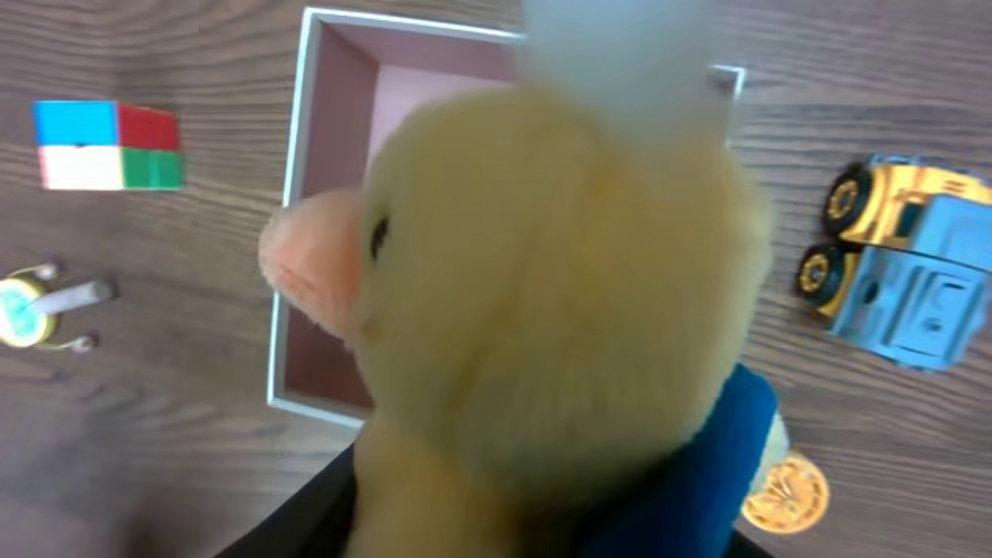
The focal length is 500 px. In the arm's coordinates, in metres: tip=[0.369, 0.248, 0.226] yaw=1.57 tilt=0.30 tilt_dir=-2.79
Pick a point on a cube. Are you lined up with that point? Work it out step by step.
Cube: pixel (109, 140)
Going straight down, the gripper lands at: (531, 278)
Gap right in the image: about -0.244 m
Gap up in the image: about 0.083 m
Image right, in the arm's axes = (cos(yaw), sin(yaw)) = (cos(1.57), sin(1.57)) = (0.001, 1.000)
Image up, in the arm's axes = (-sin(yaw), cos(yaw)) = (-1.000, 0.001)
Move = gap right * image right + gap up * image up = -0.244 * (0.001, 1.000) + 0.083 * (-1.000, 0.001) = (-0.083, -0.244) m
Goal = tip + move = (0.369, 0.248) + (-0.083, -0.244) = (0.286, 0.004) m
Distance to move = sqrt((-0.083)^2 + (-0.244)^2) = 0.258 m
Lined up (within 0.02 m)? 0.258 >= 0.02, so no
